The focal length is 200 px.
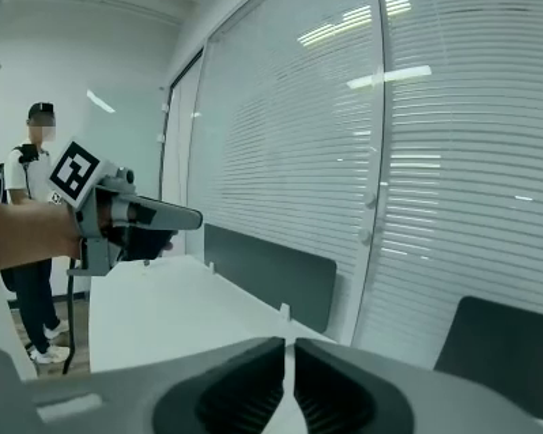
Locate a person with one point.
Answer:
(36, 217)

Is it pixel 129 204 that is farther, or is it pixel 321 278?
pixel 321 278

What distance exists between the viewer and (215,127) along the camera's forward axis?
44.02 inches

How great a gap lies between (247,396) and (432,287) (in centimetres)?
48.9

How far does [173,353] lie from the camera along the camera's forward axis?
0.439 metres

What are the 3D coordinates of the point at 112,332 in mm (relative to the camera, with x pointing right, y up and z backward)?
(-474, -324, -466)

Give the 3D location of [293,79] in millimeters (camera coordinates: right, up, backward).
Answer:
(74, 522, -704)

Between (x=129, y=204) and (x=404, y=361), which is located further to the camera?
(x=404, y=361)

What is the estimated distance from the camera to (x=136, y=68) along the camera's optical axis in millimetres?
1952

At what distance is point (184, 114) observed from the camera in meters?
1.592

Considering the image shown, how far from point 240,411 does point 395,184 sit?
52.7 cm

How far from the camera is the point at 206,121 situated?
1218mm

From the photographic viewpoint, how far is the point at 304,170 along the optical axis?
658mm

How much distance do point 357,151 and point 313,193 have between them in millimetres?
181

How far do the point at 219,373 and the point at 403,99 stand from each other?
24.70 inches

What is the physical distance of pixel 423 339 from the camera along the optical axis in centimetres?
36.0

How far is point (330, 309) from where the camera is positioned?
535mm

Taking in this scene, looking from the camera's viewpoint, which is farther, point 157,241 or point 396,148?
point 396,148
